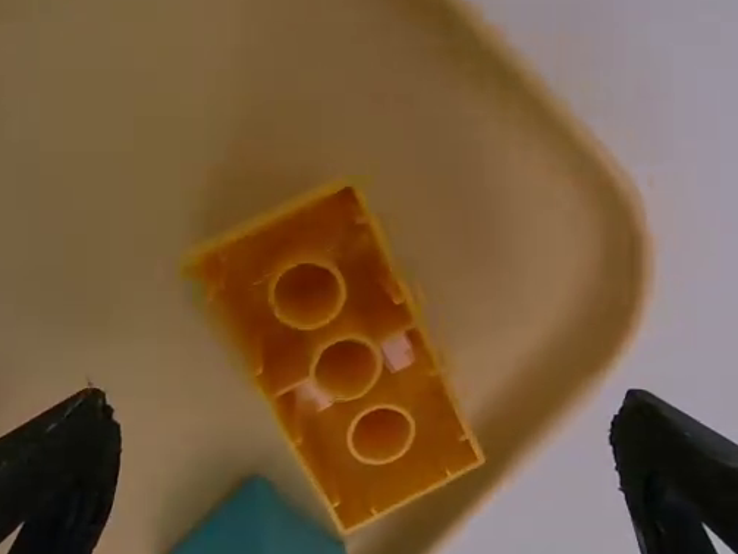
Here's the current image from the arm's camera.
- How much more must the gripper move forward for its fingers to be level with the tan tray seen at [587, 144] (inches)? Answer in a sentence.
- The gripper's remaining advance to be level with the tan tray seen at [587, 144] is 1.8 inches.
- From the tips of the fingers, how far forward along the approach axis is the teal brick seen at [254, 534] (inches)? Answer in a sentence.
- The remaining forward travel before the fingers are even with the teal brick seen at [254, 534] is 0.3 inches.
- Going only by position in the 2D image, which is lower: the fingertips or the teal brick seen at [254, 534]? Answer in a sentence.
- In the 2D image, the teal brick seen at [254, 534] appears lower than the fingertips.
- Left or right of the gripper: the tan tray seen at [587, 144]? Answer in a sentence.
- In the photo, the tan tray seen at [587, 144] is found to the right of the gripper.
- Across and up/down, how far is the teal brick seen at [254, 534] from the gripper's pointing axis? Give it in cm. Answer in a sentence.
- To center the teal brick seen at [254, 534] on the tool axis, the gripper moves 2.2 centimeters to the left and 4.1 centimeters down.
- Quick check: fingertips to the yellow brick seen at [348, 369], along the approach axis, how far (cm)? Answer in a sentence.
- The along-axis distance from the fingertips to the yellow brick seen at [348, 369] works out to 1.2 centimeters.
